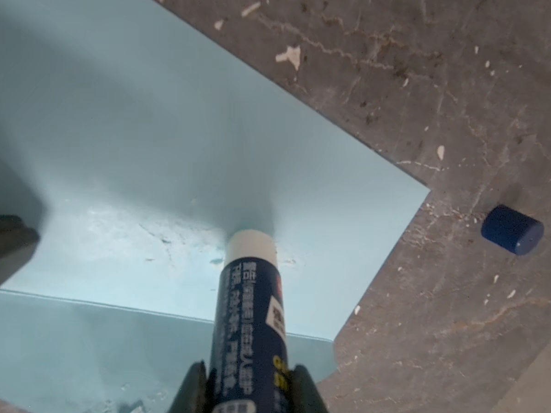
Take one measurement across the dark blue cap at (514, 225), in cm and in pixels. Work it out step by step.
Real size ≈ 2.5 cm
Edges: (503, 248), (520, 213)
Size in the image = sqrt((520 - 503)^2 + (248 - 213)^2) = 39 px
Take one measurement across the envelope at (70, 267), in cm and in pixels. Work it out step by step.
Real size ≈ 16.2 cm
Edges: (1, 398), (196, 31)
Size in the image = sqrt((196 - 1)^2 + (398 - 31)^2) = 416 px
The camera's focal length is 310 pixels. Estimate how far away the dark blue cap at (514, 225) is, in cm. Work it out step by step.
Depth = focal length * real size / size in the image = 310 * 2.5 / 39 = 19.9 cm
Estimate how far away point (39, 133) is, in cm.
10.1
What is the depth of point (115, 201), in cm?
11.8
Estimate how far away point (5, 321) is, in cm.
12.0
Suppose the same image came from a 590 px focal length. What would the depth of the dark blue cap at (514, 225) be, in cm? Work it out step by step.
Depth = focal length * real size / size in the image = 590 * 2.5 / 39 = 37.8 cm
